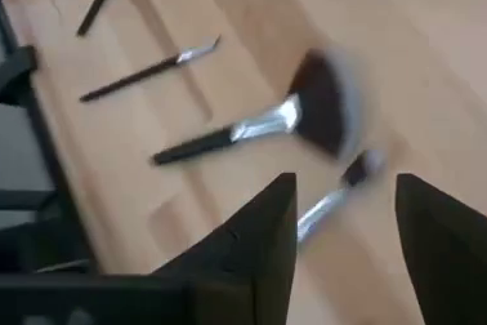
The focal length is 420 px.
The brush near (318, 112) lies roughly 5.6 inches from the fingertips.
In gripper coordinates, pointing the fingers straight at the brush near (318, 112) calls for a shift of 0.1 inches to the left and 1.2 inches down.
